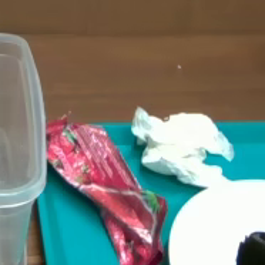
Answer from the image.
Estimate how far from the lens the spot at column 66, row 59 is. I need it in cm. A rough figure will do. Looks like 56 centimetres.
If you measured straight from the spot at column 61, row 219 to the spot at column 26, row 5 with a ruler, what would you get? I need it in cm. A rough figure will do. Just about 35 centimetres.
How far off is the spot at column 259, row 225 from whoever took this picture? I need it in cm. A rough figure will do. About 37 centimetres.
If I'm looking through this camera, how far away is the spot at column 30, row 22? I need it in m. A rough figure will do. The depth is 0.60 metres.
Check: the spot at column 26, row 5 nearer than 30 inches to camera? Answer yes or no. Yes.
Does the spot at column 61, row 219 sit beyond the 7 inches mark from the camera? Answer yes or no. Yes.
